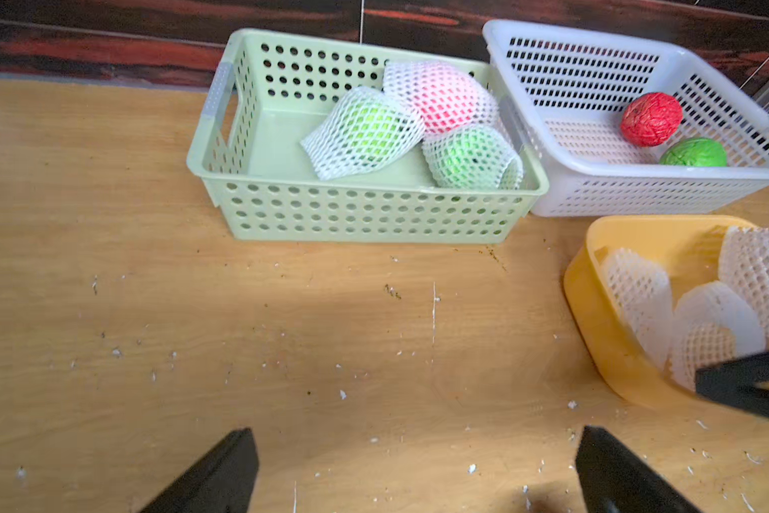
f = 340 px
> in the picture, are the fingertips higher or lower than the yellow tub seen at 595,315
Lower
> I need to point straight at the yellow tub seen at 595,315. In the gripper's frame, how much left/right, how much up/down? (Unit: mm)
Right 160 mm, down 88 mm
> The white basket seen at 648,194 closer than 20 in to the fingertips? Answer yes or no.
Yes
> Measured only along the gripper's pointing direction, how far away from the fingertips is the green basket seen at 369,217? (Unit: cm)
Roughly 21.8 cm
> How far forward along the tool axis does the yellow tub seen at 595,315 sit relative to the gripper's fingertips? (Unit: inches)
Roughly 7.0 in
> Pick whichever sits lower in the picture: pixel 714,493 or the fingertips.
Pixel 714,493
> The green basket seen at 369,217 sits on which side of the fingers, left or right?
Left
